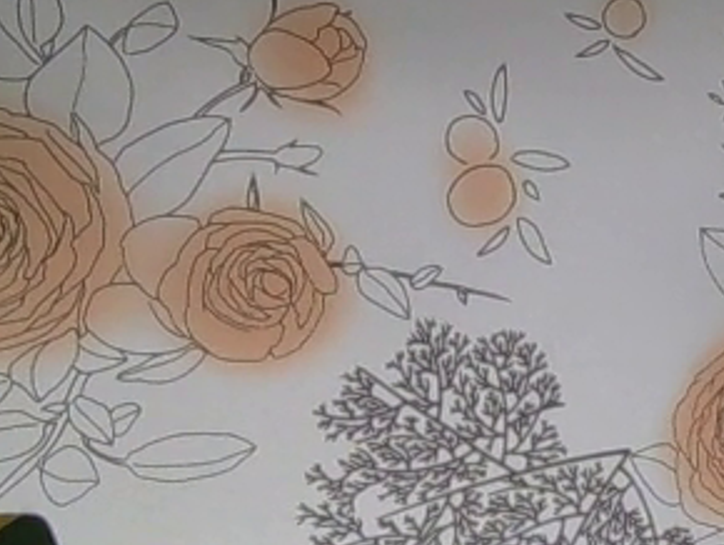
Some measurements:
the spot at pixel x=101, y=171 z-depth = 0.16 m
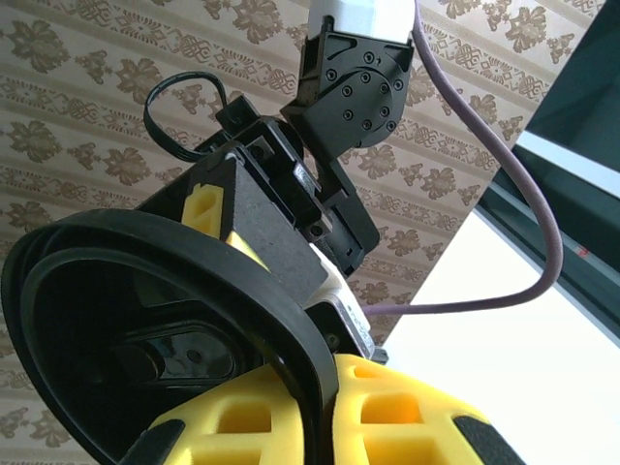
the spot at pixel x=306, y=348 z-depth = 0.07 m
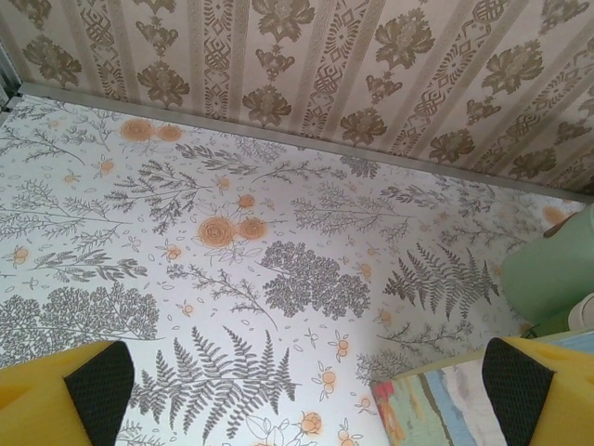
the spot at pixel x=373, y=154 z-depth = 0.55 m
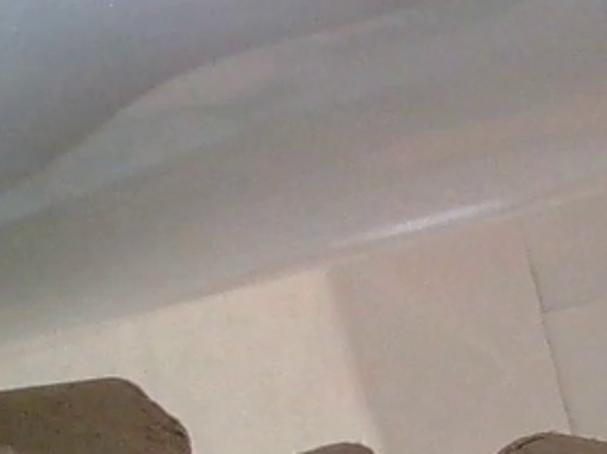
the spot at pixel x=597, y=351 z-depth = 0.25 m
